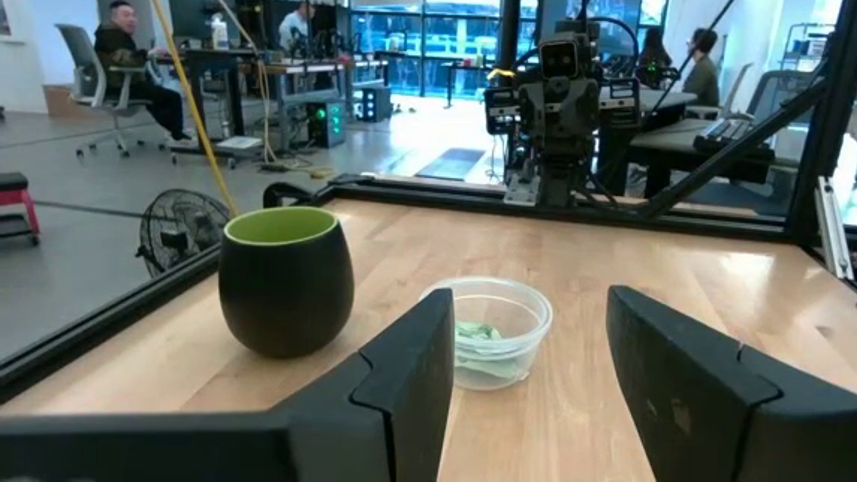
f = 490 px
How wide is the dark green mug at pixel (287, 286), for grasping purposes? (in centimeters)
Around 9.7 cm, I'd say.
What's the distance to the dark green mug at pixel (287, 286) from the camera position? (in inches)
The depth is 14.0 in.
